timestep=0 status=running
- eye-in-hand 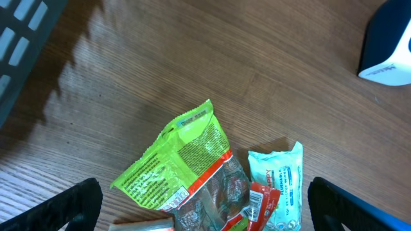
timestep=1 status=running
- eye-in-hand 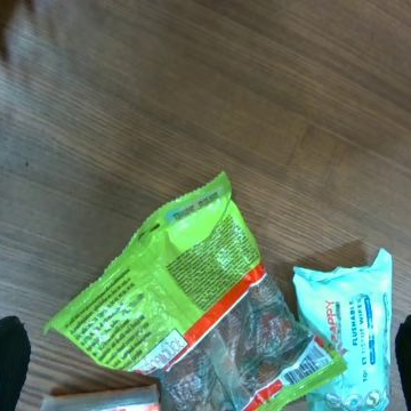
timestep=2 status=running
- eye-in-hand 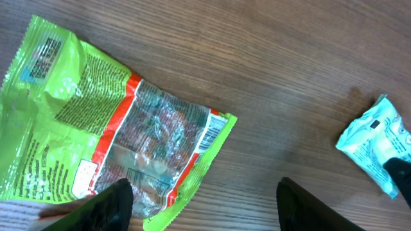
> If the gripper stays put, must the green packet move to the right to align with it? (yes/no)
yes
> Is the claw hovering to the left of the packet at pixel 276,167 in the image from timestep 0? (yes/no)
yes
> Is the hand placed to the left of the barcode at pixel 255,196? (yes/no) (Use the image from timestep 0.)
yes
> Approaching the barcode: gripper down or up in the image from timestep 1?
down
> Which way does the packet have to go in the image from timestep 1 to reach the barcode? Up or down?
down
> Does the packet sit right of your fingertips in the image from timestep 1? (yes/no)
yes
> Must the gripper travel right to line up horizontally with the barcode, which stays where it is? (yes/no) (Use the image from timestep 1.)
yes
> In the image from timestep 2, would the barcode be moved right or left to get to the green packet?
left
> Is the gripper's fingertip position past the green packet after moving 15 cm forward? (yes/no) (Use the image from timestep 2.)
yes
